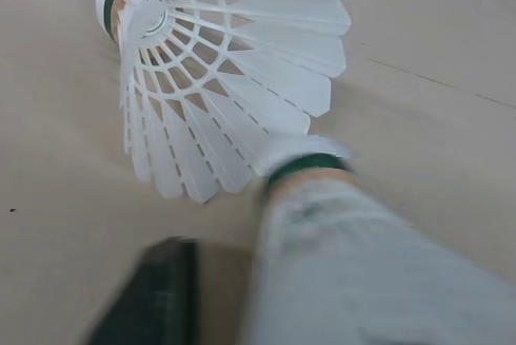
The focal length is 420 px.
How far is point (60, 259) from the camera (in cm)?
9.8
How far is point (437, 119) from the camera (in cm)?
13.6
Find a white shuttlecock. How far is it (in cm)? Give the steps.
Position in the image: (230, 42)
Edge pixels: (121, 92), (343, 45)
Apparent span = √((343 - 121)² + (92 - 45)²) = 227 px
True span ≈ 7.1 cm
Depth = focal length × true span / apparent span = 420 × 7.1 / 227 = 13.1 cm
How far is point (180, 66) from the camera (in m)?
0.127
